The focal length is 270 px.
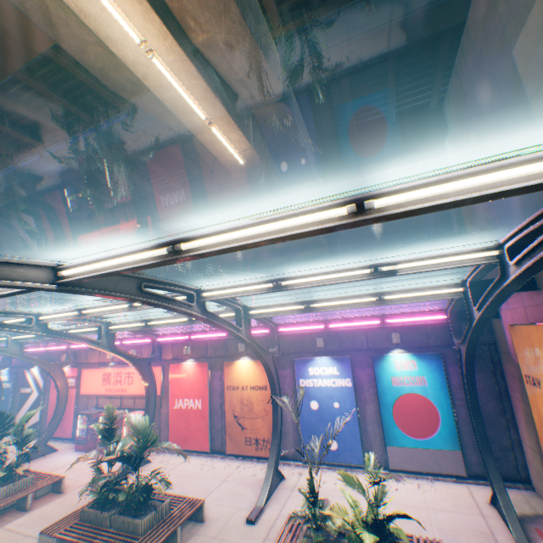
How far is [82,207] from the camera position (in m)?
19.3

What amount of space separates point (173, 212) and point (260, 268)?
21332 mm

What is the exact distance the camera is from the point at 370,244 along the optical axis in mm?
33031

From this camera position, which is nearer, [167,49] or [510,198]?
[167,49]

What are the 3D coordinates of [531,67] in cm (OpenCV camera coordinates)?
(576, -452, 602)

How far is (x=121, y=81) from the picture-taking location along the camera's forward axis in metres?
7.72

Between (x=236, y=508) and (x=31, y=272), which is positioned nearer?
(x=31, y=272)

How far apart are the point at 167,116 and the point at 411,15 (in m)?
9.48

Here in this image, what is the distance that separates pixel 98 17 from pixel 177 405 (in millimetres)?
15781

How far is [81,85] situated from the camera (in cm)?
1055

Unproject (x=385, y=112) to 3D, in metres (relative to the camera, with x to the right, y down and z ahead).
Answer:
(5.32, -7.42, 12.66)

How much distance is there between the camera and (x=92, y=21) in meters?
5.73

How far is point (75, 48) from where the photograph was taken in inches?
268

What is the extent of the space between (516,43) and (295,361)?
12603 mm

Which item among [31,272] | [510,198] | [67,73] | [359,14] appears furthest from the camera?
[359,14]

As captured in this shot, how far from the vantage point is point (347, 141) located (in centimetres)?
1352

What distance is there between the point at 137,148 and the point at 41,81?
4367 mm

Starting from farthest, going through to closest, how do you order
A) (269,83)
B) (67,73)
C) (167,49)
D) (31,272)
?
1. (67,73)
2. (269,83)
3. (167,49)
4. (31,272)

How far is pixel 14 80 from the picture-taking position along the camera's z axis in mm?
10055

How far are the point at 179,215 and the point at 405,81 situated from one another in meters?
14.1

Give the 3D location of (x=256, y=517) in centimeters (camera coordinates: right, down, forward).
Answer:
(-48, 787, 870)

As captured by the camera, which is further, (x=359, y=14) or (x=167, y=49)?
(x=359, y=14)

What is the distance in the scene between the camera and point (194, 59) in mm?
6879
